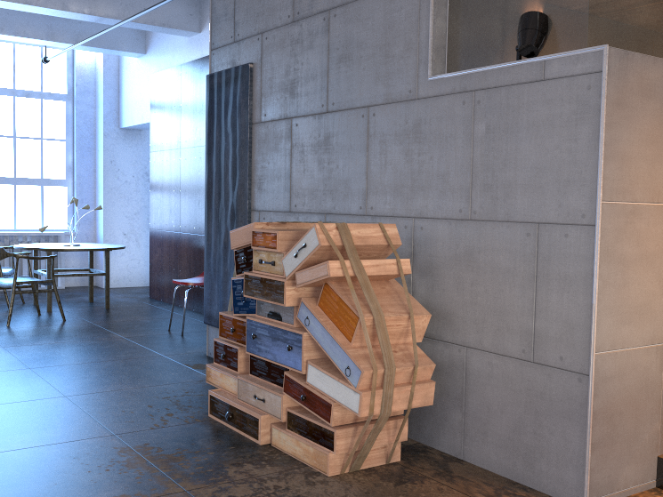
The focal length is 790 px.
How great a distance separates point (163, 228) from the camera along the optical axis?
435 inches

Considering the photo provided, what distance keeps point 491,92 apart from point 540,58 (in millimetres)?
369

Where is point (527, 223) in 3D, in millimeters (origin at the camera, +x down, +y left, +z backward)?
(-125, -978, -3872)

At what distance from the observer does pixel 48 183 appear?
12692 mm

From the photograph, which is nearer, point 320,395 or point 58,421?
point 320,395

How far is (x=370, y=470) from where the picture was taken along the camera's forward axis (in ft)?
13.6

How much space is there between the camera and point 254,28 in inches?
252

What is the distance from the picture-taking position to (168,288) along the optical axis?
10.9 m

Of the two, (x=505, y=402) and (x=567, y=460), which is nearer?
(x=567, y=460)

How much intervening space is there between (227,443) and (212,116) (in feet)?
10.9

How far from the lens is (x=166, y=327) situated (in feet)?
29.1

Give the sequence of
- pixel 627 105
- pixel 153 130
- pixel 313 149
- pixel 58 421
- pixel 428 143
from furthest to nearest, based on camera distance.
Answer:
1. pixel 153 130
2. pixel 313 149
3. pixel 58 421
4. pixel 428 143
5. pixel 627 105

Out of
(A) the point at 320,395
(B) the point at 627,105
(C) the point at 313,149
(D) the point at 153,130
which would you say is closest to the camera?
(B) the point at 627,105

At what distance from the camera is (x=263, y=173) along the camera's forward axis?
629 cm

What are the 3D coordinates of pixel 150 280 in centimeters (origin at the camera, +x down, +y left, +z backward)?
(46, 255, -1151)

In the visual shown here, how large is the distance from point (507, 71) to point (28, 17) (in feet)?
28.3

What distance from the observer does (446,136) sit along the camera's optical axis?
4397mm

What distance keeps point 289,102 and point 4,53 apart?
26.3ft

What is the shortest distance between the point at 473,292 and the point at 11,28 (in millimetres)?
8679

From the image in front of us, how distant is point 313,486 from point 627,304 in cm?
177

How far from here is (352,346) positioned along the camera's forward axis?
400cm

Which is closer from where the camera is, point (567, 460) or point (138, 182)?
point (567, 460)

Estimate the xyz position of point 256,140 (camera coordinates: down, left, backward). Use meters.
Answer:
(-0.86, 0.59, -6.38)
